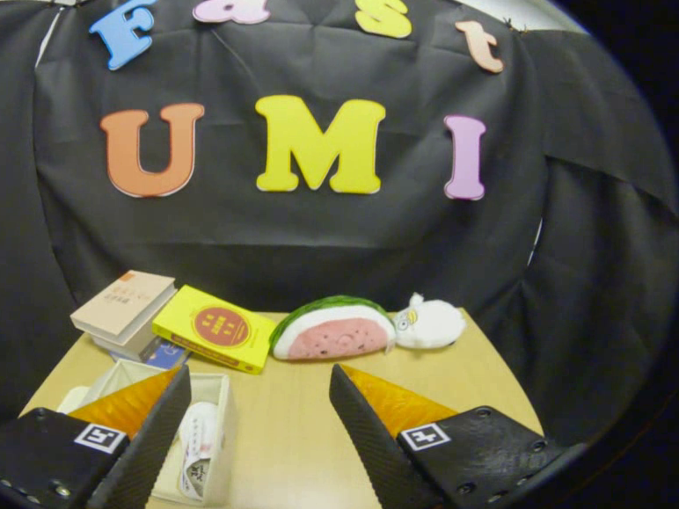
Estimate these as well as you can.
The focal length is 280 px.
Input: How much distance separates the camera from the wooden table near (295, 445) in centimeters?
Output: ~39.3 cm.
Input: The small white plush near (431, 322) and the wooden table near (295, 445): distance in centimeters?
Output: ~44.5 cm.
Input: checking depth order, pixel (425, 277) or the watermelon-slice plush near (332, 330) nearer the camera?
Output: The watermelon-slice plush near (332, 330).
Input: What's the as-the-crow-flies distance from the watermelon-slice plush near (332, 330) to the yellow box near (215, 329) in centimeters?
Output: ~26.1 cm.
